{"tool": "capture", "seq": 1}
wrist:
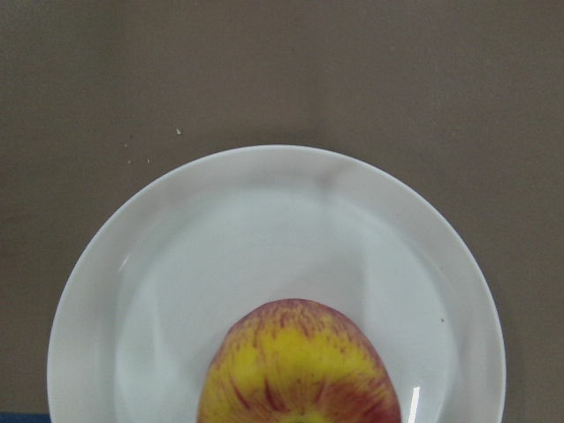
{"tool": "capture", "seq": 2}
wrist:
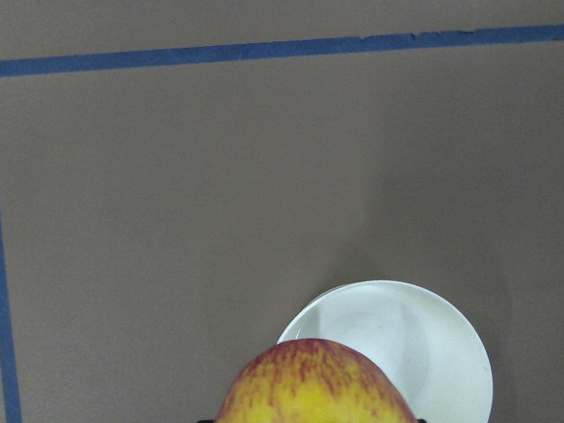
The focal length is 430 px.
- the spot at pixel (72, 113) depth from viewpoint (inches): 10.8
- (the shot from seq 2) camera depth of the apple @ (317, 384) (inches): 5.0
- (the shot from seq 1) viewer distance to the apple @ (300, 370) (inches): 5.0
